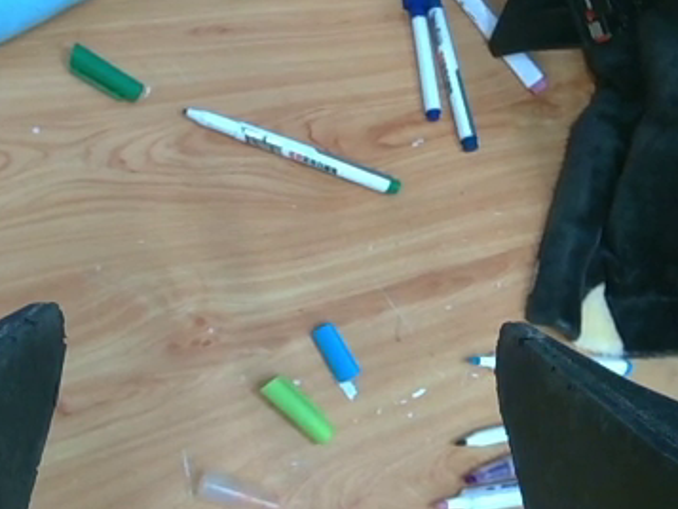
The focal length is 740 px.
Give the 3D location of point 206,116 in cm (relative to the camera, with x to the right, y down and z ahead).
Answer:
(-7.2, -7.5, 39.7)

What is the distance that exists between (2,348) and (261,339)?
0.266 meters

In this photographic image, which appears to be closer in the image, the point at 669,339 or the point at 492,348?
the point at 492,348

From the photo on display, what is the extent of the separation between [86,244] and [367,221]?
157mm

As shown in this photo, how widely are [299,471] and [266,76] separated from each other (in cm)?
22.0

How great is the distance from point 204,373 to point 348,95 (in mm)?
190

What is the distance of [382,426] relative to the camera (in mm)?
393

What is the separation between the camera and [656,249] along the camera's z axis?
0.453 meters

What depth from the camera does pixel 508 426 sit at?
0.467 feet

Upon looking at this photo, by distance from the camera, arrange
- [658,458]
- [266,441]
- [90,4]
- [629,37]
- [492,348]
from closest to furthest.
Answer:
[658,458], [266,441], [90,4], [492,348], [629,37]

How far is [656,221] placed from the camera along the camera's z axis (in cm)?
44.6

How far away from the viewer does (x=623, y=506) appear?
0.095 meters

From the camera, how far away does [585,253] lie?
0.459 meters

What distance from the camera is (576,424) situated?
110 mm

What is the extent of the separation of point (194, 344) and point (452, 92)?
0.231 metres

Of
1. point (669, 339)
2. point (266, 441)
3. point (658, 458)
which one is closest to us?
point (658, 458)

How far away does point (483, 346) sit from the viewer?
0.433 m

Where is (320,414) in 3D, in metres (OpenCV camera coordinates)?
(-0.010, 0.080, 0.371)

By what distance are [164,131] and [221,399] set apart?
0.474ft

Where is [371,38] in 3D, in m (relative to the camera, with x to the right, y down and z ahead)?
(0.020, -0.137, 0.469)

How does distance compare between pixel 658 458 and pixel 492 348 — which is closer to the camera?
pixel 658 458

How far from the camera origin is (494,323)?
44.1cm

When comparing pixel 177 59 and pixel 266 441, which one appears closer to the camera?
pixel 266 441
